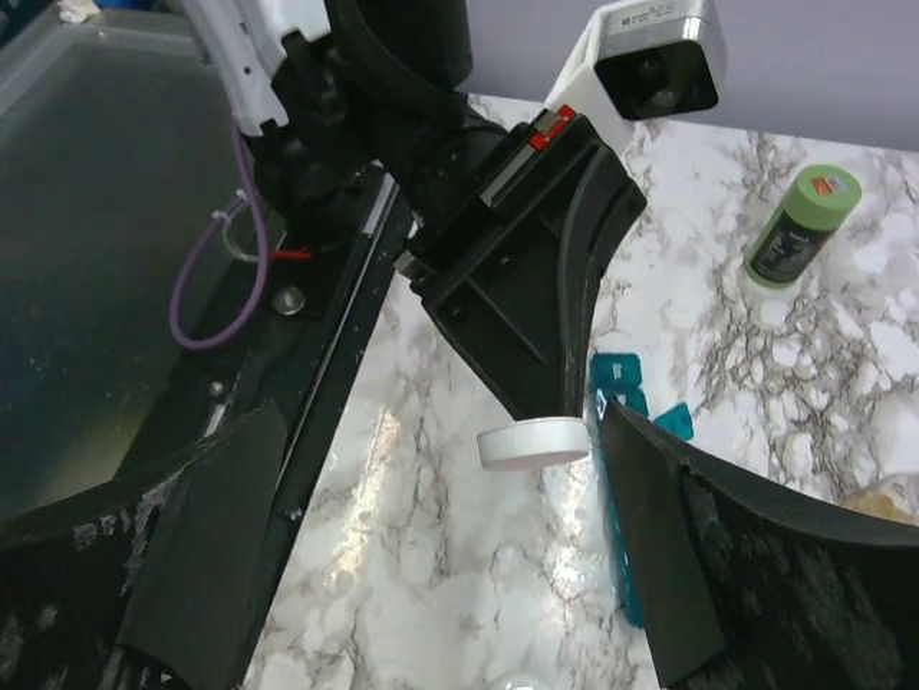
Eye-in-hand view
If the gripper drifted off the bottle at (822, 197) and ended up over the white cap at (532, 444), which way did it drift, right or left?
Left.
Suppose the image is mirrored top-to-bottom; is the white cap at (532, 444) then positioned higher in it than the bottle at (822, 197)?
Yes.
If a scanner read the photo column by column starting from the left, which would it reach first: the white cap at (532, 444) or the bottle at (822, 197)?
The white cap.
